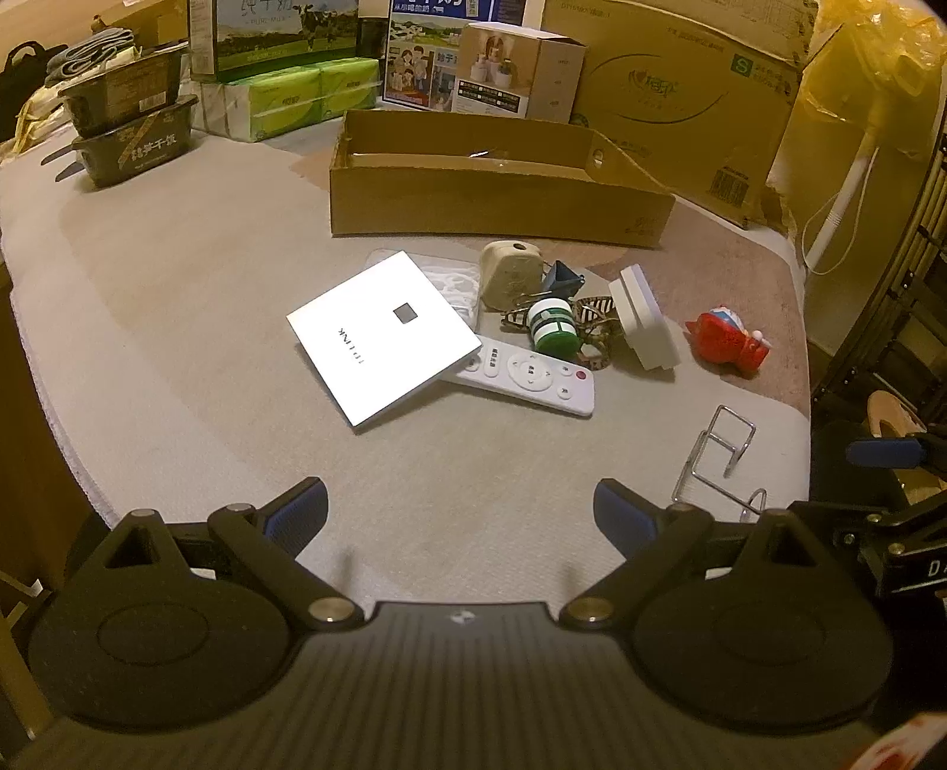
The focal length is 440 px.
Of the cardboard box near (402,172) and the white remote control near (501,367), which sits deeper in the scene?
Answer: cardboard box
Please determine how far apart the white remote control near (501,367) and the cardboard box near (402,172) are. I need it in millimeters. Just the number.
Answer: 186
